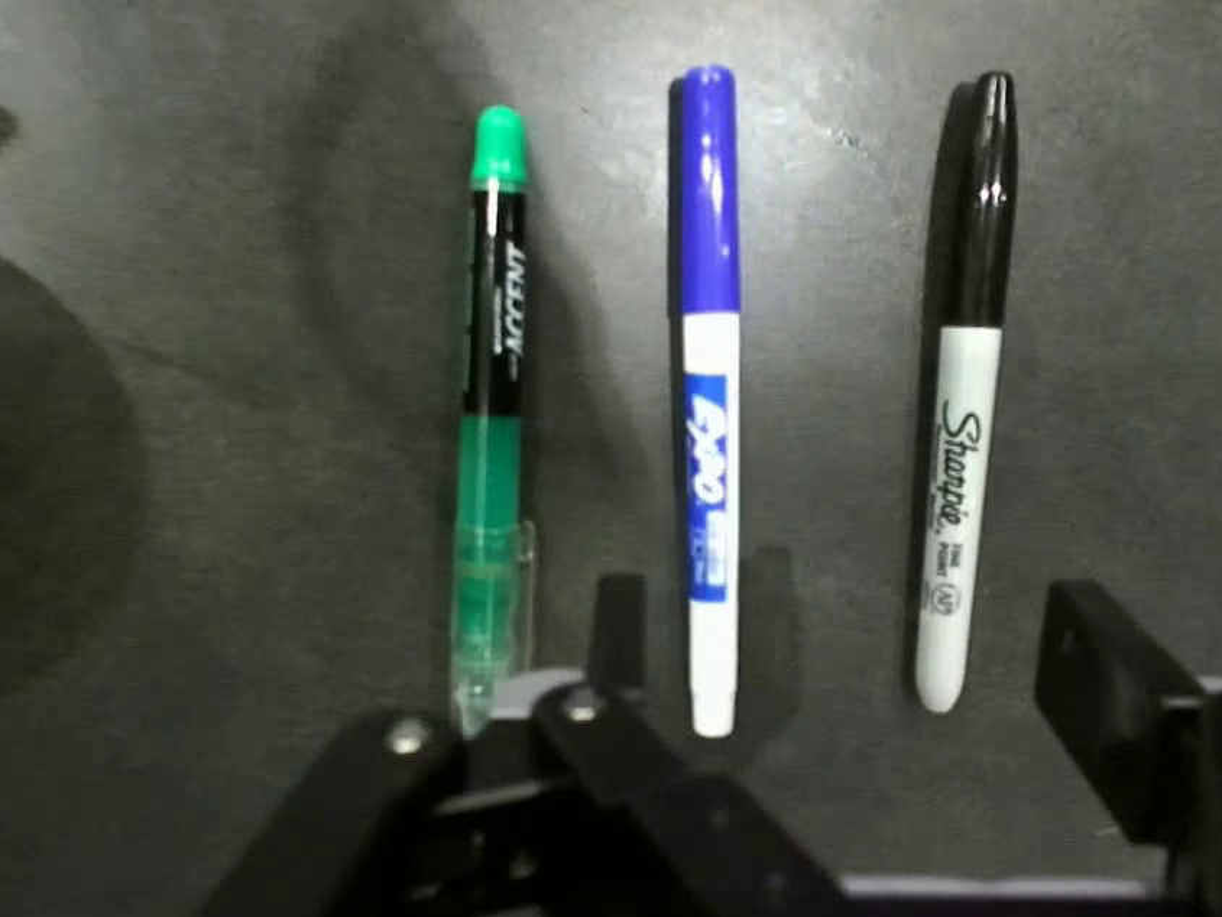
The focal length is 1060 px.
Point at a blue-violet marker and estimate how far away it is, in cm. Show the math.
Location: (713, 405)
Edges: (704, 67), (720, 736)
Size in pixels = sqrt((720 - 704)**2 + (736 - 67)**2) = 669 px
Actual size ~ 13.5 cm
Distance from the camera = focal length * actual size / size in pixels = 1060 * 13.5 / 669 = 21.4 cm
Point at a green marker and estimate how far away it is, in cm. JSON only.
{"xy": [489, 434], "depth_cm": 20.3}
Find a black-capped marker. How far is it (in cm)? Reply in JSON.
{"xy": [966, 394], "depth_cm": 22.0}
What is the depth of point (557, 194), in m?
0.207
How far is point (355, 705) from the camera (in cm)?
21.8
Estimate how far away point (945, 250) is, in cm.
22.4
